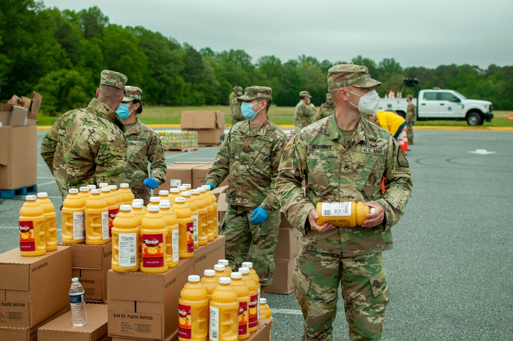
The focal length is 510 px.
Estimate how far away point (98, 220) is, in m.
3.64
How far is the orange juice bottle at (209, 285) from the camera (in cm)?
319.9
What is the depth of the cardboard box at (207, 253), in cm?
394.7
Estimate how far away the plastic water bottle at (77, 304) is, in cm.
344.5
